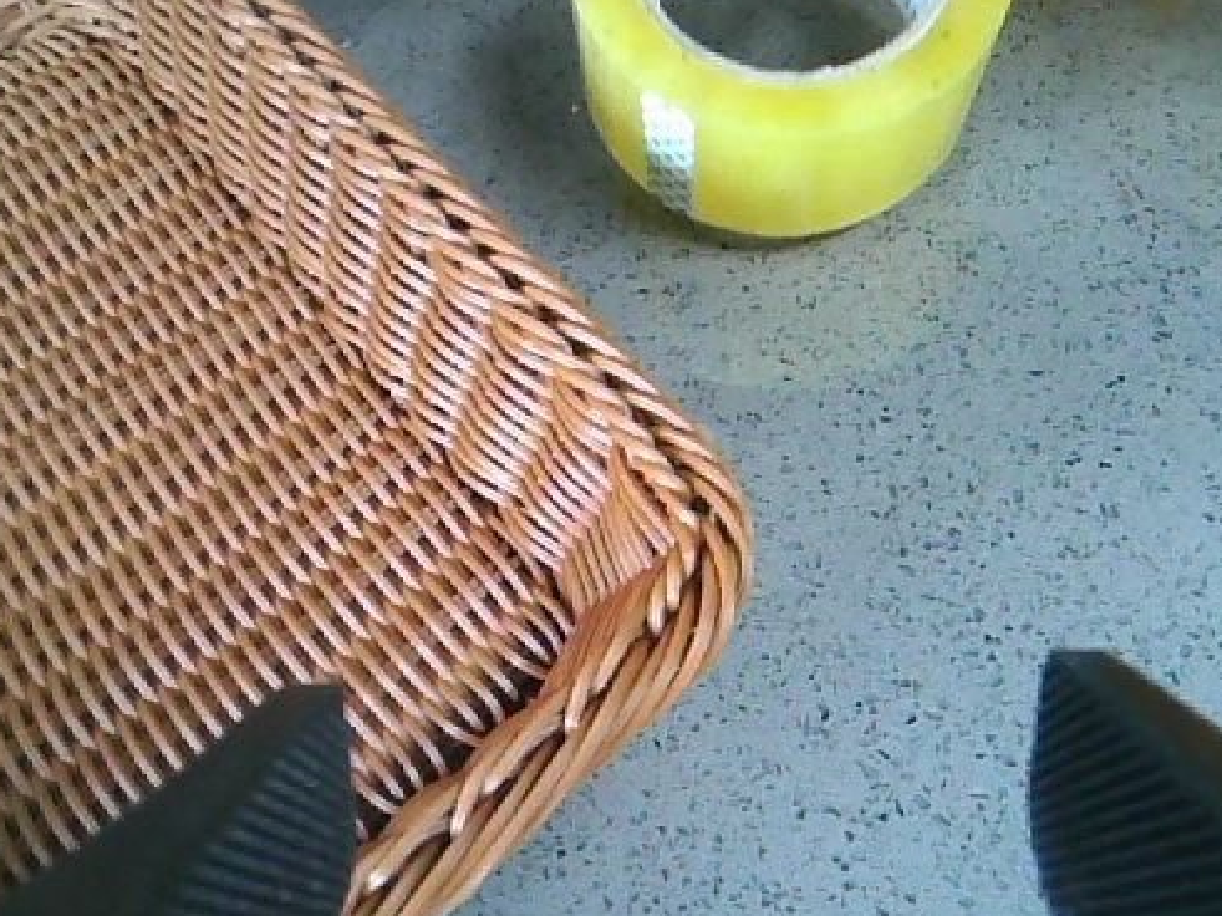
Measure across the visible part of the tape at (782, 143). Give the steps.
True size: about 10.0 cm
Opposite edges: (581, 65), (986, 65)
Size in pixels = 986 - 581 = 405 px
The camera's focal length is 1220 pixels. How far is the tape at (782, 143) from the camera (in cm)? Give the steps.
Distance from the camera = focal length * true size / size in pixels = 1220 * 10.0 / 405 = 30.1 cm
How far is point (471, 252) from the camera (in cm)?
26.4
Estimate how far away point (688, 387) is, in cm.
32.1
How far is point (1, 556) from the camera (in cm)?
29.9
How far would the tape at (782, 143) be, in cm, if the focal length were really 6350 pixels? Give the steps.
Distance from the camera = focal length * true size / size in pixels = 6350 * 10.0 / 405 = 156.8 cm
